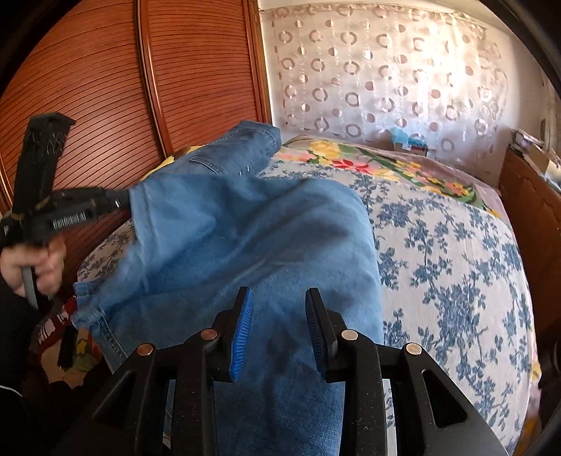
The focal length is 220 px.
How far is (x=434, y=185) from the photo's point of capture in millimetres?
890

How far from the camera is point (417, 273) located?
0.265 metres

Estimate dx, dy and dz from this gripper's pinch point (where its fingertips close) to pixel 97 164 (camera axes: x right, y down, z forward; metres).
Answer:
(-0.610, -0.283, 0.392)

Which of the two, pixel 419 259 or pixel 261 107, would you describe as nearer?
pixel 419 259

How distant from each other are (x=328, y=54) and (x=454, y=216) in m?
1.881

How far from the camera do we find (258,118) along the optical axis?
1.199m

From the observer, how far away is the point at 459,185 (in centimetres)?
89.1

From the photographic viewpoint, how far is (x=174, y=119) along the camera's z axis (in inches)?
28.99

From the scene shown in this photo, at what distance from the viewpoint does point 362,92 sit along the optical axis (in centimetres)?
151.8

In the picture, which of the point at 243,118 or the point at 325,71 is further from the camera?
the point at 325,71

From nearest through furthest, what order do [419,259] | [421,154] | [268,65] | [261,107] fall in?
[419,259] < [261,107] < [421,154] < [268,65]

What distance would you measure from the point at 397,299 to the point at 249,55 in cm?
133.9

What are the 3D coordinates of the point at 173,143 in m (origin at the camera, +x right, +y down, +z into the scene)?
(-0.436, -0.388, 0.776)

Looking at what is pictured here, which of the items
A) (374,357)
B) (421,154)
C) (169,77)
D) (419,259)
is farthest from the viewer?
(421,154)

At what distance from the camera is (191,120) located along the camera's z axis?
81.0 centimetres

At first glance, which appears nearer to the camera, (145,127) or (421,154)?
(145,127)

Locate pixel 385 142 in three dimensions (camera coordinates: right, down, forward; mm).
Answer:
(931, -852, 1705)

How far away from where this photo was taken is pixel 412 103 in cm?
135.6

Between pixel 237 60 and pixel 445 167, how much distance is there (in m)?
1.317

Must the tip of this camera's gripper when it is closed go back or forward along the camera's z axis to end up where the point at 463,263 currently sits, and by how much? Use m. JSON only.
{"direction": "forward", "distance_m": 0.133}

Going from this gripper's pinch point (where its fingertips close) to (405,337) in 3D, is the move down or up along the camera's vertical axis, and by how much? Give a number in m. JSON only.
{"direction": "down", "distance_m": 0.074}

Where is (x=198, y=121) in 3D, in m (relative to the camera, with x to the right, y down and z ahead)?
(-0.363, -0.518, 0.845)

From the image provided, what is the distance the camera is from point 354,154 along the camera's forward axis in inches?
45.82

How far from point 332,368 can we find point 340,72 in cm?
210.8

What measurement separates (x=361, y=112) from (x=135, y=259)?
2.030 meters

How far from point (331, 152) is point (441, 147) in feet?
3.746

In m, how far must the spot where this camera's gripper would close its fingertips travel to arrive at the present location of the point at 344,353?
0.061
